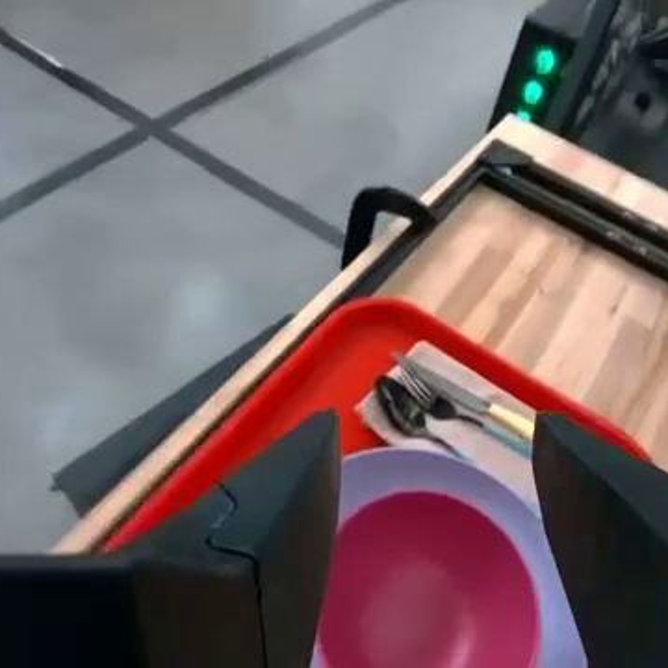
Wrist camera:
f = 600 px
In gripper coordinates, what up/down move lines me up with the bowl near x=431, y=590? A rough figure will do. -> 0.27 m down
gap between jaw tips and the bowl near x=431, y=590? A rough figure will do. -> 0.38 m
